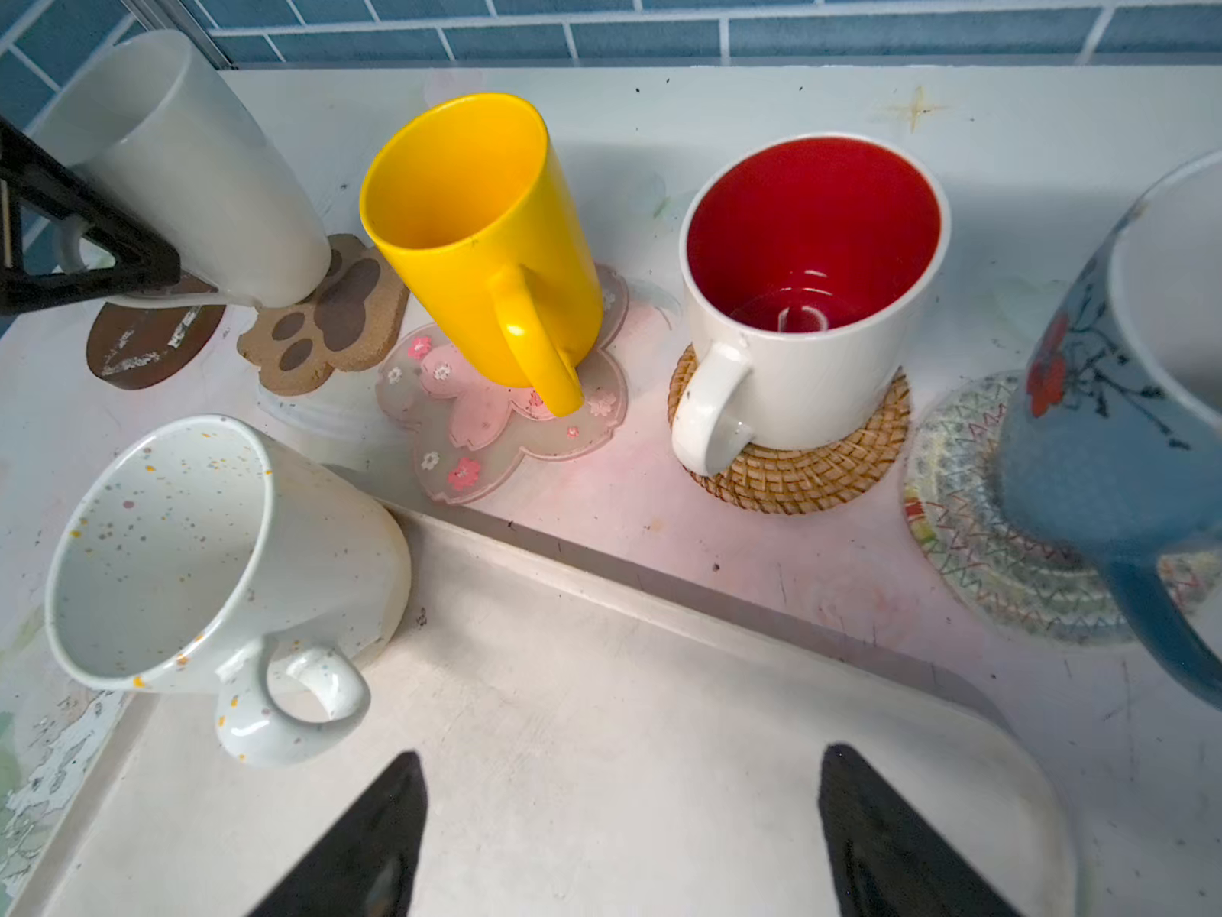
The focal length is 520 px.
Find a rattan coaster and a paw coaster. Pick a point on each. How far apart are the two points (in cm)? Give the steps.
Rattan coaster: at (814, 475), depth ≈ 22.6 cm
Paw coaster: at (321, 325), depth ≈ 33.8 cm
Difference in the image plane ≈ 29.4 cm
Depth difference = 33.8 - 22.6 = 11.2 cm
Straight-line distance = √(difference in the image plane² + depth difference²) = √(29.4² + 11.2²) = 31.5 cm
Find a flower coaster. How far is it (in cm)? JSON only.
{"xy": [505, 428], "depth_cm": 27.8}
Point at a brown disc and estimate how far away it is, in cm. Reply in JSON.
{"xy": [149, 344], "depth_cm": 37.0}
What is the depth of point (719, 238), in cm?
20.4
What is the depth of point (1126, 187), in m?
0.251
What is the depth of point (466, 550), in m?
0.256
